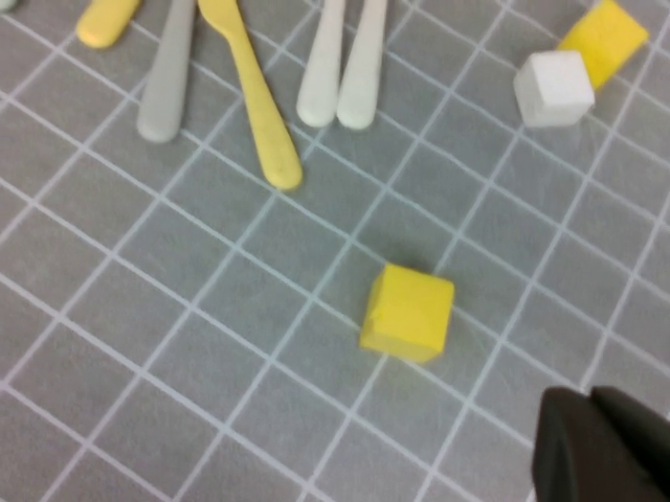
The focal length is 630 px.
Question: I'm about to grab the yellow cube. How wide is it? Round it. Reply in plain English.
Answer: Roughly 4 cm.

